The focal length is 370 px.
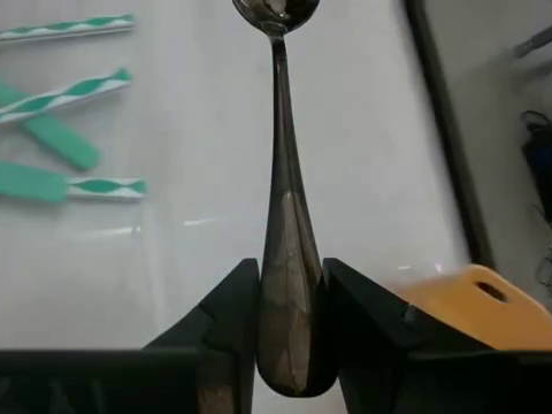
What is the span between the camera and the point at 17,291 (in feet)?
0.714

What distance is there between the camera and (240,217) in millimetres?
304

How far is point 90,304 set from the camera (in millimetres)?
236

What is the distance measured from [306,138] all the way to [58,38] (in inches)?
8.63

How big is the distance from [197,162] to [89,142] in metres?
0.081

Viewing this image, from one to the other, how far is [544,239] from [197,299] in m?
2.368

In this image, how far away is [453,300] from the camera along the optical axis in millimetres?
367

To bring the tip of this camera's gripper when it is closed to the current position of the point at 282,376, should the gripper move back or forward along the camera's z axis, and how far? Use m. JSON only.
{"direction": "back", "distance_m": 0.026}

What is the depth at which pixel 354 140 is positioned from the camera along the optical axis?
386 millimetres

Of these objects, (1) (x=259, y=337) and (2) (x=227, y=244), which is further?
(2) (x=227, y=244)

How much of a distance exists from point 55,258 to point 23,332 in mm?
48

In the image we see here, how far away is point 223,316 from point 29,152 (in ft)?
0.773

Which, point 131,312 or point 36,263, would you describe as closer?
point 36,263

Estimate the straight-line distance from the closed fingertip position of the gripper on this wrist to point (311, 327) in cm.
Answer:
2.5

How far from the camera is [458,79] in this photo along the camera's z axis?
2.059 m

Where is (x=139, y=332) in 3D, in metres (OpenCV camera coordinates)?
(-0.093, 0.086, 0.247)

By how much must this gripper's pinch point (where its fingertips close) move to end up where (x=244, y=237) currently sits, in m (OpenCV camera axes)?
(-0.030, 0.006, 0.192)

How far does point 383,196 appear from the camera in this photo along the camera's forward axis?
1.274 ft

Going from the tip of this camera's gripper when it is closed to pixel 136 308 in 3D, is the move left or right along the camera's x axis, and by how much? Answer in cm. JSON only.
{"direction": "left", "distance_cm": 10.0}

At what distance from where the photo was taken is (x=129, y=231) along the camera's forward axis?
0.258 meters

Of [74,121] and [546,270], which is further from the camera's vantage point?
[546,270]

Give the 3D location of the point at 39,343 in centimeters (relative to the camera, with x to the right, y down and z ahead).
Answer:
(-14.5, 8.4, 21.7)

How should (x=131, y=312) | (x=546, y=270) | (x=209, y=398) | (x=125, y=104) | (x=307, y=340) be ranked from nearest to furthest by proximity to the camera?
(x=209, y=398) → (x=307, y=340) → (x=131, y=312) → (x=125, y=104) → (x=546, y=270)

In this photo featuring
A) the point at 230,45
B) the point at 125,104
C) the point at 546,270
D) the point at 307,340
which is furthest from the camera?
the point at 546,270

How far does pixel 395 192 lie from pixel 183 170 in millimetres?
225

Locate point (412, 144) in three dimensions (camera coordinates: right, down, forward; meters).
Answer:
(0.152, -0.070, 0.428)

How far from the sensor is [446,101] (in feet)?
1.512
